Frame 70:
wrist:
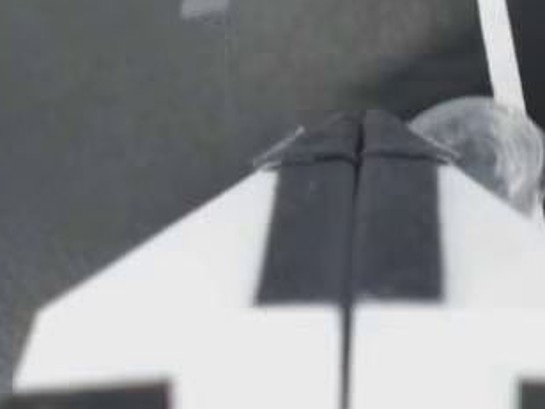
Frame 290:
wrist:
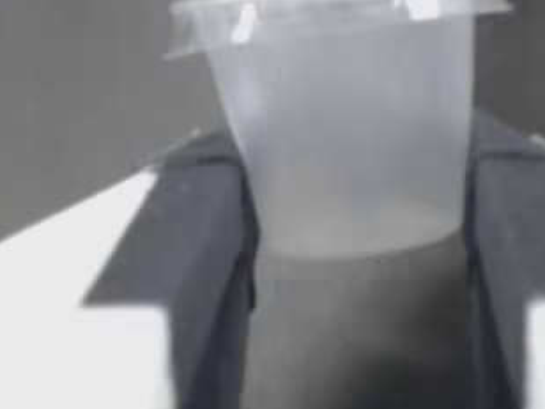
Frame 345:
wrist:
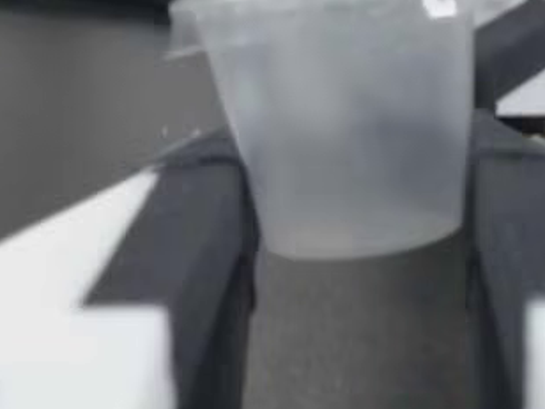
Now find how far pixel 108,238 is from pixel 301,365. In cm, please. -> 32.5cm
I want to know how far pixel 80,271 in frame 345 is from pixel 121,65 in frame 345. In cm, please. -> 52.5cm
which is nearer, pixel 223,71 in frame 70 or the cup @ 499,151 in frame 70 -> the cup @ 499,151 in frame 70
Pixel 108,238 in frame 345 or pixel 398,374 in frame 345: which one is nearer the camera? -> pixel 108,238 in frame 345
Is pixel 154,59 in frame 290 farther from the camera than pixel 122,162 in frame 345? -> no
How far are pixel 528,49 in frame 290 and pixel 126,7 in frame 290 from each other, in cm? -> 16.3cm
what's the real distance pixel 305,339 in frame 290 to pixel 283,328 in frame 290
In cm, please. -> 0.8cm
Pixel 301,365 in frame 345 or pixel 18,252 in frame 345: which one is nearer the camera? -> pixel 18,252 in frame 345
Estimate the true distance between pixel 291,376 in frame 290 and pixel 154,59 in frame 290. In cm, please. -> 15.5cm
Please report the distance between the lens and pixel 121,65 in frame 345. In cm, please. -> 59.5cm
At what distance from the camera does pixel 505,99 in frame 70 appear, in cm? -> 35.4cm
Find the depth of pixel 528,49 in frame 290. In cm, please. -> 42.2cm
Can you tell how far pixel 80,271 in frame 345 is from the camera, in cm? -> 8.0cm
